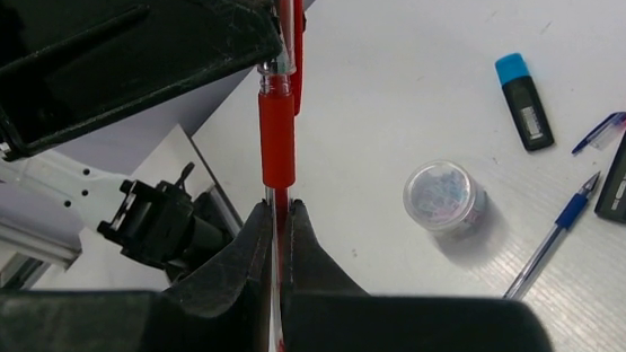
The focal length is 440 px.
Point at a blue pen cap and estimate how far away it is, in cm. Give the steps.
Location: (510, 68)
Edges: (498, 72), (524, 63)
Span in pixels = sqrt((524 - 498)**2 + (72 - 63)**2) = 28 px
Actual span ~ 2.5 cm
Distance = focal length * actual span / span in pixels = 440 * 2.5 / 28 = 39.3 cm
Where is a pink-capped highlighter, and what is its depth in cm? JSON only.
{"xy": [620, 200], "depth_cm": 31.8}
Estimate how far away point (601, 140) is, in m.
0.357
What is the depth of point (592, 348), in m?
0.296
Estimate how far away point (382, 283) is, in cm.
41.0
